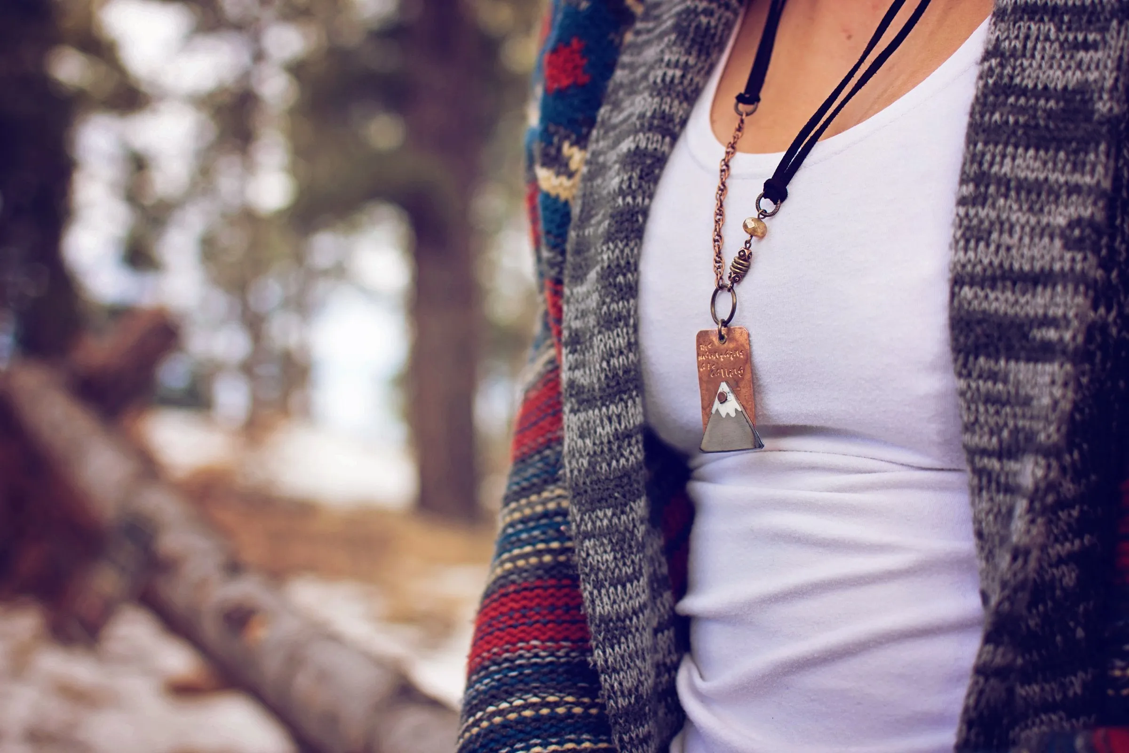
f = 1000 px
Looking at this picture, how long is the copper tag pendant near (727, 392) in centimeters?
around 4.9 cm

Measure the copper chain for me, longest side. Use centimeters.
around 7.3 cm

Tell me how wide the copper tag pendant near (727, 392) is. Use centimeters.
around 2.0 cm

